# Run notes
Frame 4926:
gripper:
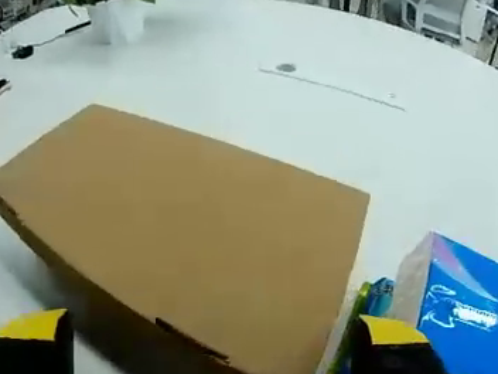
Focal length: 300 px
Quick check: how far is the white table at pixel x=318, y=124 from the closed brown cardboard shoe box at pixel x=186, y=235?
307 millimeters
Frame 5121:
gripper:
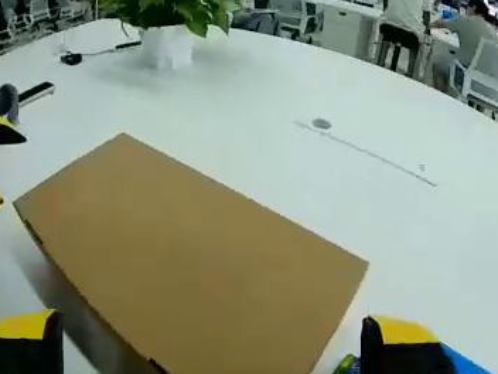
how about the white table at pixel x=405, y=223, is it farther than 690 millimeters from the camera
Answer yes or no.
no
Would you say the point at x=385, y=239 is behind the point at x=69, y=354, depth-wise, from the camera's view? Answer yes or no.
yes
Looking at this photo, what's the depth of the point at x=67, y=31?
1273 millimeters
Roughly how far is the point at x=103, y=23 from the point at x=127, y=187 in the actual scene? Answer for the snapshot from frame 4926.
646 millimeters
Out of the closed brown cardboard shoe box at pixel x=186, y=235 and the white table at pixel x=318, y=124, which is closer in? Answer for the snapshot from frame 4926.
the closed brown cardboard shoe box
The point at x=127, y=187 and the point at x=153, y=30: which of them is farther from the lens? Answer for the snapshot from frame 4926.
the point at x=153, y=30
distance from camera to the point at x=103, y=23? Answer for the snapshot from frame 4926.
614 millimeters
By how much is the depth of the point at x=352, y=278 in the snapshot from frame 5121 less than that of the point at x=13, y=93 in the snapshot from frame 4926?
311 millimeters
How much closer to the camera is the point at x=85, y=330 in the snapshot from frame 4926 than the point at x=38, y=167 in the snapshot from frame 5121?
184 millimeters
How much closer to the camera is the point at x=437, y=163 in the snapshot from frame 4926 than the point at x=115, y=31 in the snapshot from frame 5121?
756 millimeters
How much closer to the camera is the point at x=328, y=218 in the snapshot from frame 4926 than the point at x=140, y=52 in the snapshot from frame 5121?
658 millimeters
